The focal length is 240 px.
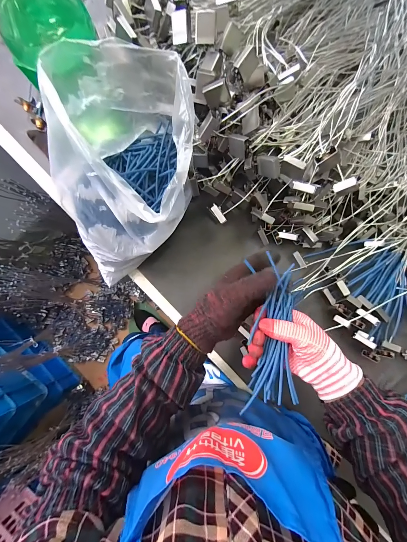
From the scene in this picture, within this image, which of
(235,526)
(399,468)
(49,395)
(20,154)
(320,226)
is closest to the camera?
(235,526)

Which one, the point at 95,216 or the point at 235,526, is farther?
the point at 95,216

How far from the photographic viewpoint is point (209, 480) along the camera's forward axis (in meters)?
0.229

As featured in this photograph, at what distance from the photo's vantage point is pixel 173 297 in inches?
18.85

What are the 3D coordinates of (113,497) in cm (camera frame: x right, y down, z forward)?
(-9.2, 23.1, 24.5)

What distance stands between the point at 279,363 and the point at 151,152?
0.363 meters

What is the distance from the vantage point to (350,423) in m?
0.282

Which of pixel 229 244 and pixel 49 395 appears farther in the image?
pixel 49 395

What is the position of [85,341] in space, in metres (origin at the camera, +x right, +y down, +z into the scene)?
(-0.560, 0.334, 1.140)

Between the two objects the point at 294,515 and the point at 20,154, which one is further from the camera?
the point at 20,154

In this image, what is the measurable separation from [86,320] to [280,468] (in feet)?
3.639

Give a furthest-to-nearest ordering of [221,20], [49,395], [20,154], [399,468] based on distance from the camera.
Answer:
[49,395]
[20,154]
[221,20]
[399,468]

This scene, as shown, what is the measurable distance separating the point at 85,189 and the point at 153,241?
11.4cm

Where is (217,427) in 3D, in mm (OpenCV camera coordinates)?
(16, 181, 277)

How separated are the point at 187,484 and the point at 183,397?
0.294ft

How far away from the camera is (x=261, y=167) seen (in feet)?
1.109

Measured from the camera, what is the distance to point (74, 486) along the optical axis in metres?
0.242

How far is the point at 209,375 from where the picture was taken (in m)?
0.564

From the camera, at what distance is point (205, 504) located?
0.690 ft

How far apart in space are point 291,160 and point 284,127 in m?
0.077

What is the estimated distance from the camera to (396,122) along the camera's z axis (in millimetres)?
484

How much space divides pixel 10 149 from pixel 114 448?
2.039 feet

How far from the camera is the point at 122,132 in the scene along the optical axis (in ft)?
1.134
